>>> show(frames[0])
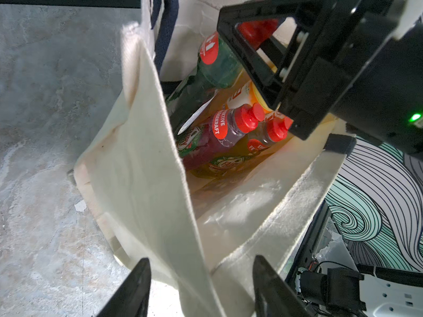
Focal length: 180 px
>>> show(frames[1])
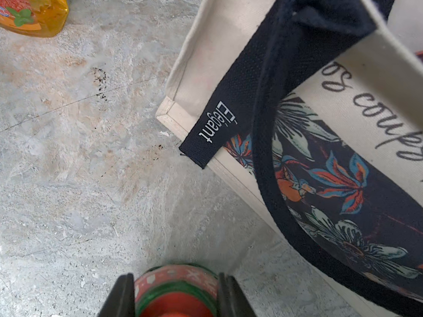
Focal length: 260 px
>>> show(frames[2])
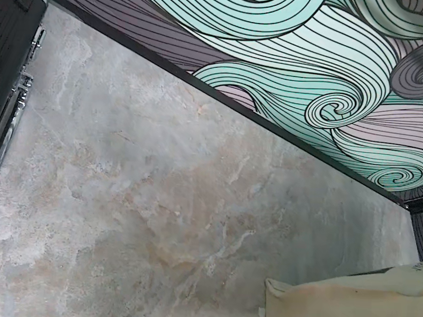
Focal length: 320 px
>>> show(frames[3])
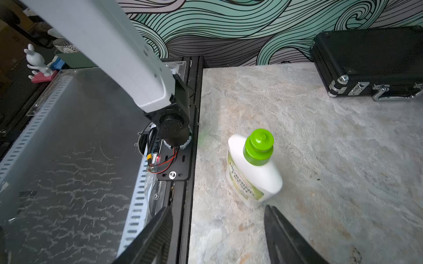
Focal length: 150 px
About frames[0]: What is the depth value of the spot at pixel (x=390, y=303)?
Close to 313 millimeters.
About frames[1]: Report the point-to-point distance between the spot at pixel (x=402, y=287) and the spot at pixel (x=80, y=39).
It's about 411 millimeters.
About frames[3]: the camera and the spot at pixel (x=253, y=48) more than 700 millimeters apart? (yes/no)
No.
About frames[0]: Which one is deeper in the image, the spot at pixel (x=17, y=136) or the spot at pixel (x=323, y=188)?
The spot at pixel (x=17, y=136) lies farther out.
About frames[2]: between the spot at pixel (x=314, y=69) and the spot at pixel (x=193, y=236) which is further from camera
I think the spot at pixel (x=314, y=69).
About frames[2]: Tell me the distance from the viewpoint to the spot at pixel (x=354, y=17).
It's roughly 487 millimeters from the lens.
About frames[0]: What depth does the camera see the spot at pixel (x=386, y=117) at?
It's roughly 111 millimeters from the lens.
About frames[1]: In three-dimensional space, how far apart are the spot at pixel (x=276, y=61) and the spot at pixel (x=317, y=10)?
My estimate is 26 millimeters.
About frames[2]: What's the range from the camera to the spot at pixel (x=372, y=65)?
The camera is 565 millimeters from the spot at pixel (x=372, y=65).
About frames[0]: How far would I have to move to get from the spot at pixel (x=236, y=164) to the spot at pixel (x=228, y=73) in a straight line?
approx 160 millimeters
